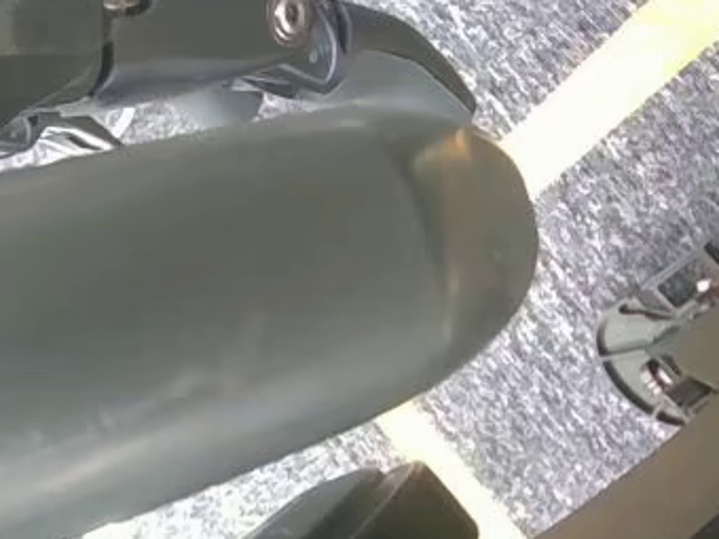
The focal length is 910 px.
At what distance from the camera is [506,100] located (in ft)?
2.18

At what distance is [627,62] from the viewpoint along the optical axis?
619 millimetres

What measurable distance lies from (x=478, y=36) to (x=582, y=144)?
10.2 cm

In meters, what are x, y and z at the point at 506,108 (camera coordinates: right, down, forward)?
(0.097, -0.108, 0.665)

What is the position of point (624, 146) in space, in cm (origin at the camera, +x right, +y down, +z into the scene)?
(16.7, -7.7, 63.4)

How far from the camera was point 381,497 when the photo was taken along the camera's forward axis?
0.17 metres

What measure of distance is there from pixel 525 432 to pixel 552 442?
0.072 feet

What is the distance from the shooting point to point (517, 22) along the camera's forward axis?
646 mm

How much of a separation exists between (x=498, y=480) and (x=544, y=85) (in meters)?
0.31

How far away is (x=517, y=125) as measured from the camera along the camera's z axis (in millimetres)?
665

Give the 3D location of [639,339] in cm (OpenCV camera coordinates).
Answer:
(18.4, 4.9, 64.4)

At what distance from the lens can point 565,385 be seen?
2.306 feet

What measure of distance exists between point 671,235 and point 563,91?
0.384 feet

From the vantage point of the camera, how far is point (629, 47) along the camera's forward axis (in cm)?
61.5

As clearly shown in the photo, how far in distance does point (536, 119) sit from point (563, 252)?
0.09 meters

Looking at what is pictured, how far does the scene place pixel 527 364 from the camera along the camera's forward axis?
711 millimetres

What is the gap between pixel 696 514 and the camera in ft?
0.58
